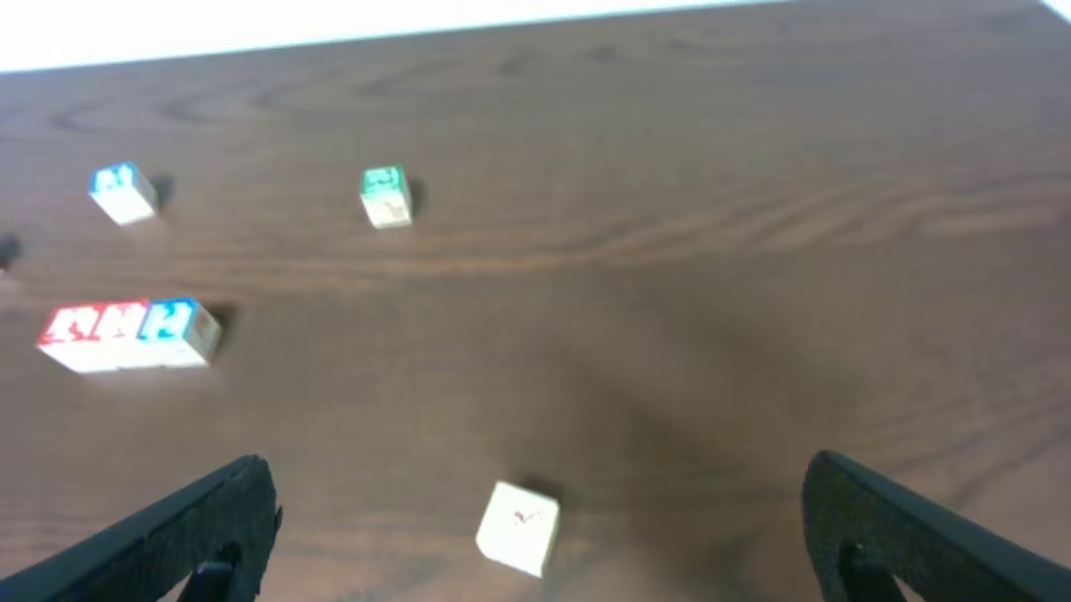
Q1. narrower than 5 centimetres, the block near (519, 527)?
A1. Yes.

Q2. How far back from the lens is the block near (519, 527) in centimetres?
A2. About 25.0 centimetres.

